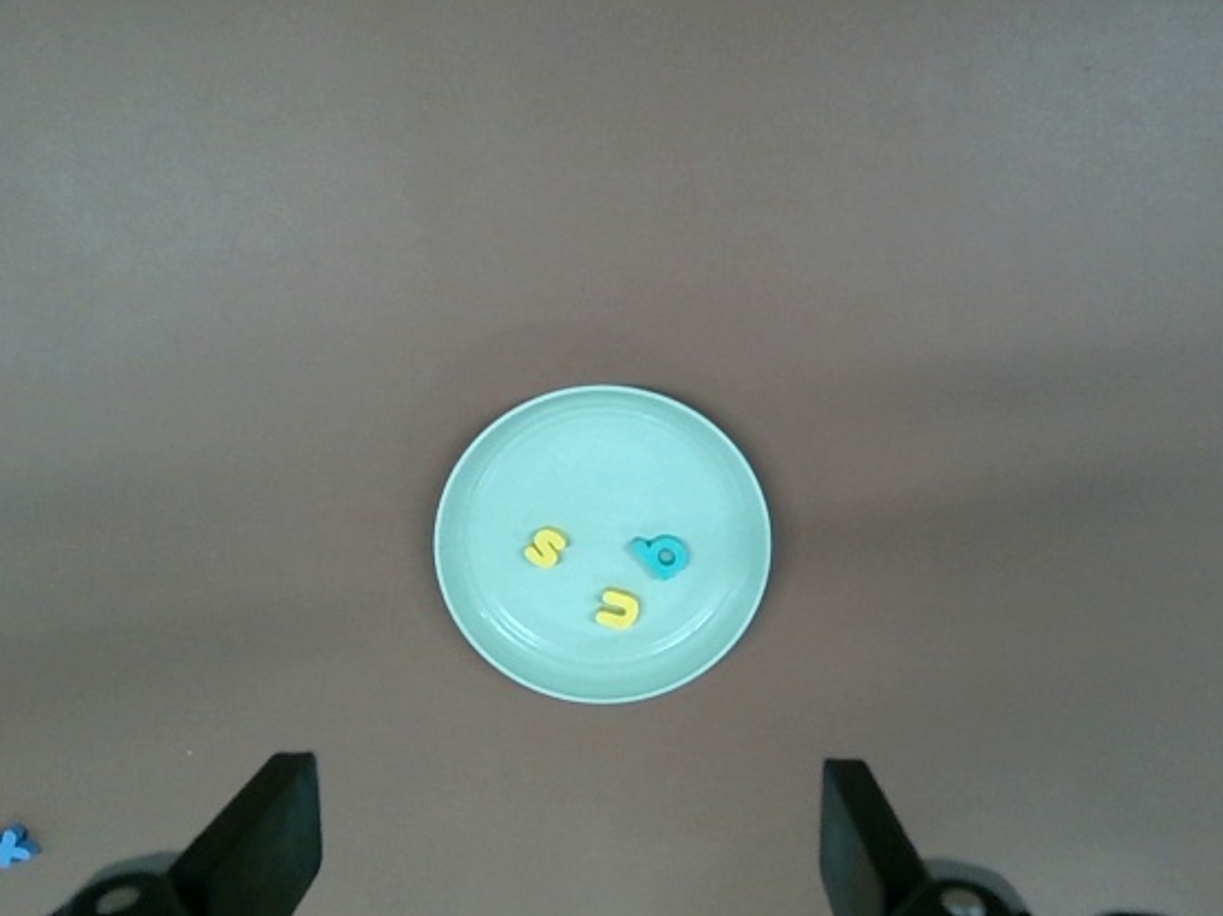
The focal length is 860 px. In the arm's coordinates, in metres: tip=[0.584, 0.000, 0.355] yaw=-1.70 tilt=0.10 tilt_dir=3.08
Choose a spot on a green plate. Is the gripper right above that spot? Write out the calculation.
Green plate: pixel (497, 464)
Going straight down, the gripper lands at: (606, 441)
Error right in the picture ~ -0.065 m
Error up in the picture ~ -0.013 m
Picture right, in the arm's axes = (cos(yaw), sin(yaw)) = (cos(-1.70), sin(-1.70)) = (-0.129, -0.992)
Picture up, in the arm's axes = (-sin(yaw), cos(yaw)) = (0.992, -0.129)
Move = error right * picture right + error up * picture up = -0.065 * (-0.129, -0.992) + (-0.013) * (0.992, -0.129) = (-0.005, 0.066) m
New position = tip + move = (0.584, 0.000) + (-0.005, 0.066) = (0.579, 0.066) m
Distance to move = sqrt((-0.005)**2 + 0.066**2) = 0.066 m
Lined up (within 0.02 m)? 0.066 >= 0.02, so no
